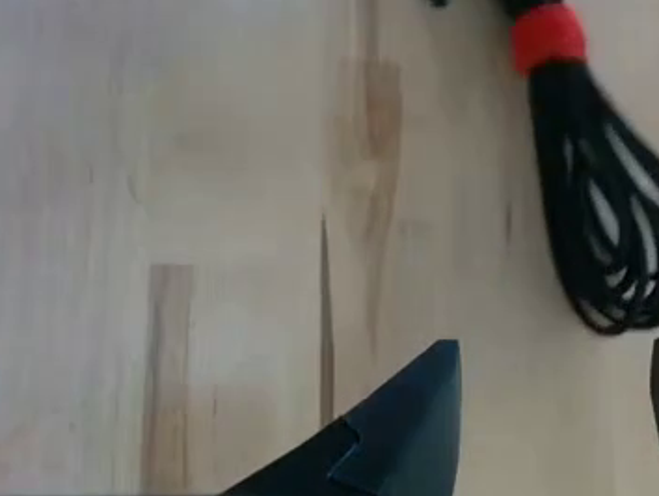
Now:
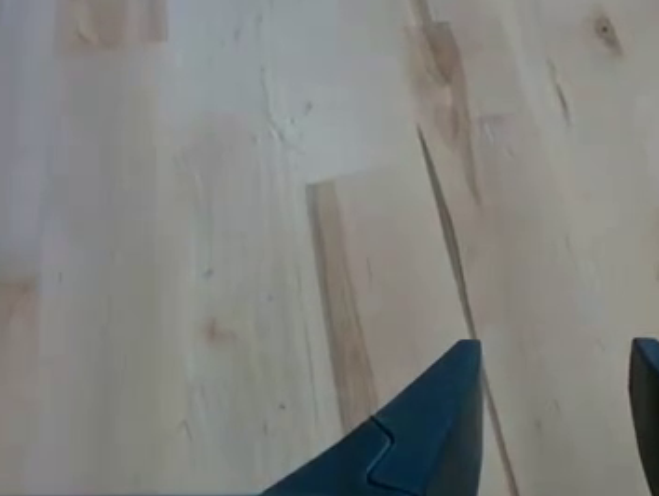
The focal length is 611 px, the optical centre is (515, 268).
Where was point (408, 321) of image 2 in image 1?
hidden
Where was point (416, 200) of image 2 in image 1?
[295, 319]
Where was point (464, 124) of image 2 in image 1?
[381, 224]
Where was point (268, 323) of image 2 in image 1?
[63, 454]
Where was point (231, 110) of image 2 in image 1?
[67, 115]
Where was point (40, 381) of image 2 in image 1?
out of view
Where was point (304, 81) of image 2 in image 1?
[183, 97]
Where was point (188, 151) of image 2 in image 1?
out of view
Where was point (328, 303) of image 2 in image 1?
[151, 439]
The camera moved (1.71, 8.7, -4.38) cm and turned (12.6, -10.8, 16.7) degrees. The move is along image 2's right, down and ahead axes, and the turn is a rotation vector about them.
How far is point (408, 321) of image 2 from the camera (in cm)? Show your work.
Same point in image 1: hidden, so can't triangulate
Depth ≈ 19.3 cm
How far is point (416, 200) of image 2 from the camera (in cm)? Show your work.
Same point in image 1: (295, 319)
Lens distortion: small
Without the rotation = (295, 319) rotated by (-12.6, 10.8, -16.7) degrees = (452, 498)
Parallax in y = 498 − 200 = 298 px
Pixels from centre = 498 − 268 = 230 px
Depth = (focal length × move down − pixels from centre × move ahead) / parallax = (611 × 8.7 − 230 × (-4.38)) / 298 = (5315.7 − (-1007.4)) / 298 = 6323.1 / 298 = 21.2 cm
